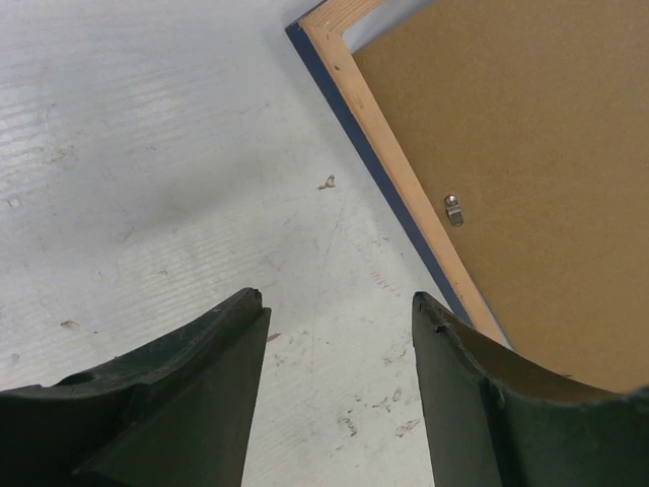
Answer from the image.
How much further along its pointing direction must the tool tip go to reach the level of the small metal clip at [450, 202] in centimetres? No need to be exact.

11 cm

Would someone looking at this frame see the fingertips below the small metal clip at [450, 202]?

yes

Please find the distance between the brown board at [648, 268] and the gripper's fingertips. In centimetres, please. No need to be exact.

23 cm

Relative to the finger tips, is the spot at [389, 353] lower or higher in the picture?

lower

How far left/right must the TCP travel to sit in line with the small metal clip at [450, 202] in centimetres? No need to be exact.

6 cm right

